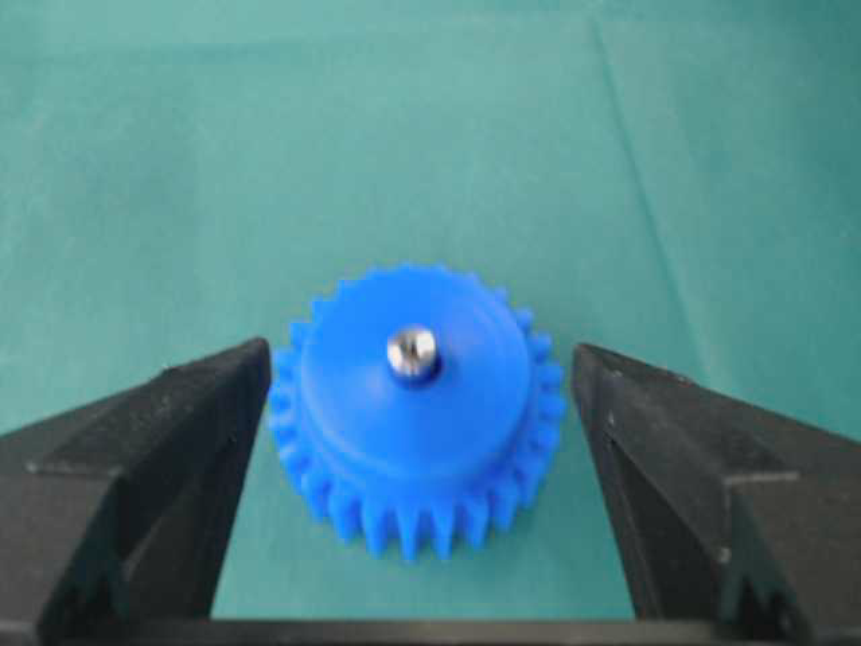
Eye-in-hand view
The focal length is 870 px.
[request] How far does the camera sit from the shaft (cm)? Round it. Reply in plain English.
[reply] The picture puts the shaft at a depth of 22 cm.
